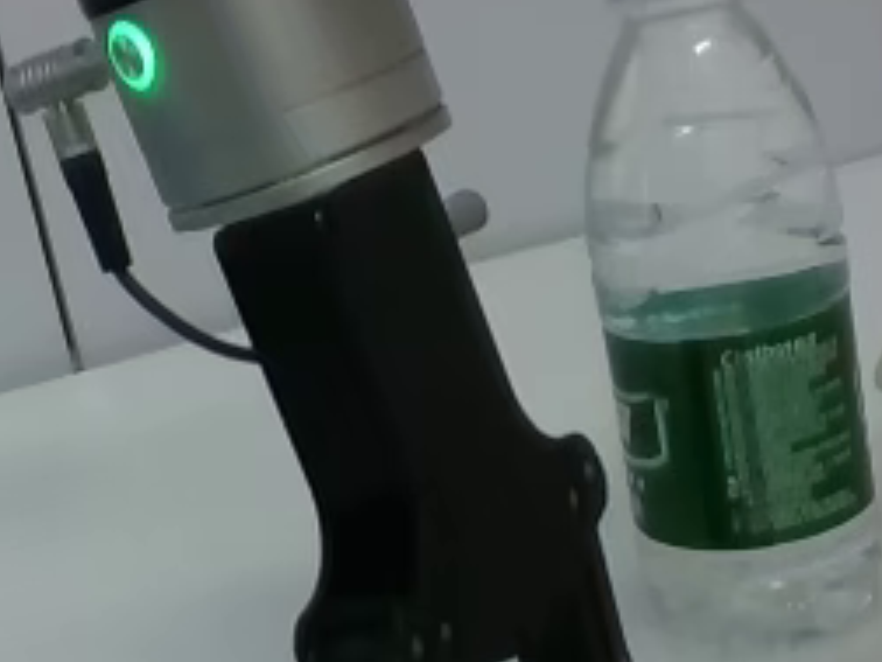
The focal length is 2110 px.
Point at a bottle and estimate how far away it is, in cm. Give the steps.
Position in the image: (712, 197)
Opposite edges: (600, 290), (845, 251)
Apparent size = sqrt((845 - 600)**2 + (290 - 251)**2) = 248 px
Physical size ~ 5.7 cm
Distance = focal length * physical size / apparent size = 2110 * 5.7 / 248 = 48.5 cm
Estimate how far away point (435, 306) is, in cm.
37.7
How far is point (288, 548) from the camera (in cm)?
64.4
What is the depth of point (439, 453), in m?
0.379
